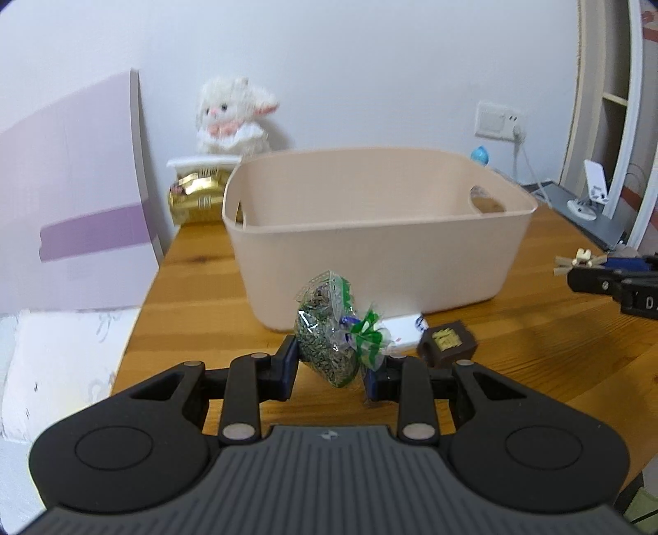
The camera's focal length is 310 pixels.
Between the brown cube box at (448, 345) and the white plush rabbit at (230, 115), the lens is nearest to the brown cube box.
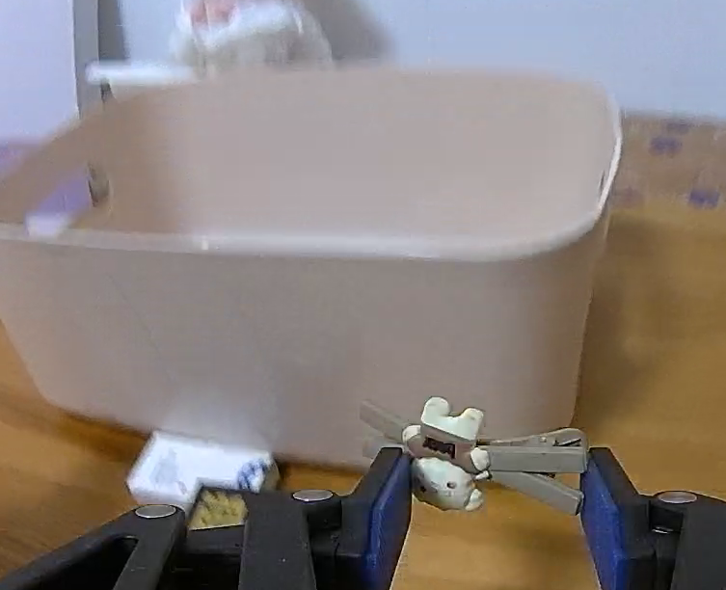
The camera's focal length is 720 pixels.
Between the spot at pixel (247, 568) and the beige basket at (308, 281), the lens is nearest to the spot at pixel (247, 568).
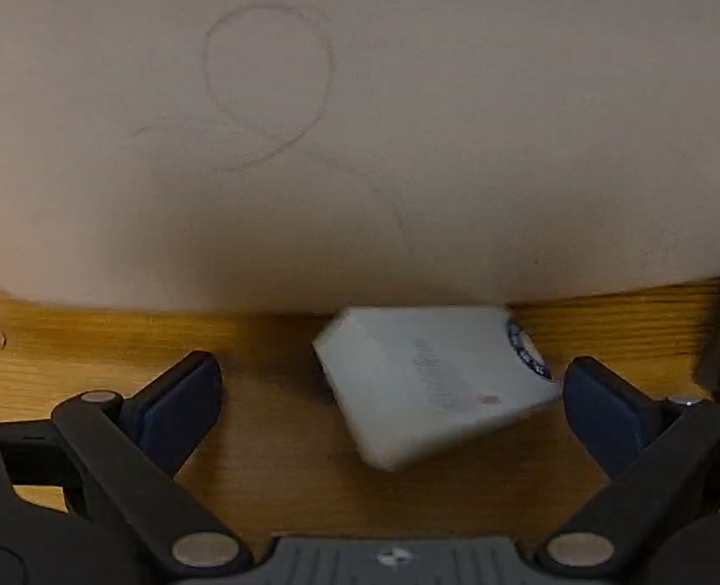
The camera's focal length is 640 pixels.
Between the white box at (437, 389) and the beige bin at (309, 132), the lens is nearest to the beige bin.
